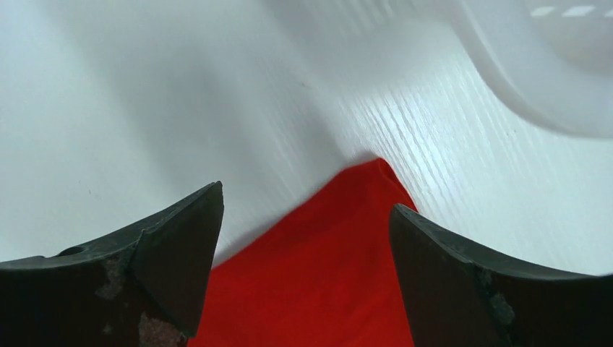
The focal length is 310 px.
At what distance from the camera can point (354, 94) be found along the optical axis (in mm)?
169

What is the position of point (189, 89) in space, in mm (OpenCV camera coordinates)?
(-62, -45, 164)

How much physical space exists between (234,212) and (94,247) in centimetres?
9.7

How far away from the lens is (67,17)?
153 millimetres

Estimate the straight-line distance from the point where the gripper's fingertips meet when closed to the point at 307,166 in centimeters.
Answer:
3.6

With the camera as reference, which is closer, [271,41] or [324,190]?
[271,41]

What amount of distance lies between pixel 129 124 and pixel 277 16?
0.318ft

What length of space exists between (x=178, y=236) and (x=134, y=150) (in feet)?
0.303

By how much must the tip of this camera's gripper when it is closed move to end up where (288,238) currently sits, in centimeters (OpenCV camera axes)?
(-0.9, 2.1, 3.9)

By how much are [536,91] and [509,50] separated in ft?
0.095

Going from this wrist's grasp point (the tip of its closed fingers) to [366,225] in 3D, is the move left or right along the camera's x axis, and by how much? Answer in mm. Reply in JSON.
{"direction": "right", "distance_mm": 38}

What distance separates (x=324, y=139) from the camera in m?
0.174

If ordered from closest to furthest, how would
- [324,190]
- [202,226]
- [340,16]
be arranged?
[202,226] → [340,16] → [324,190]

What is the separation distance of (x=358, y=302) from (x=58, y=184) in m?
0.192

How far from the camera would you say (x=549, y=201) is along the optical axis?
0.192 m

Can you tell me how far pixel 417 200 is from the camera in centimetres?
18.7

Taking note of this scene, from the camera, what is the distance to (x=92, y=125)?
16.6 cm

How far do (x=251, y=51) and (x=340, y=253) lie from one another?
0.415ft

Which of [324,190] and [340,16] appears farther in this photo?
[324,190]

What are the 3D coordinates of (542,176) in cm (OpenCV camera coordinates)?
(14.2, 0.1, 18.7)

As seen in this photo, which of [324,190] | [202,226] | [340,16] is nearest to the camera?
[202,226]

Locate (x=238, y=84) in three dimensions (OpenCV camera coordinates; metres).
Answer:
(-0.037, -0.047, 0.165)

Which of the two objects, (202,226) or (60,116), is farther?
(60,116)

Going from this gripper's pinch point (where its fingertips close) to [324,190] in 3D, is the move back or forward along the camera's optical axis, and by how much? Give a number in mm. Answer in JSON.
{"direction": "forward", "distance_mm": 32}

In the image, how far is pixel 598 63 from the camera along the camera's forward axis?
0.172 meters

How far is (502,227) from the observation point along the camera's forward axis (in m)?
0.195

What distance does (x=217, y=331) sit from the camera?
0.203m
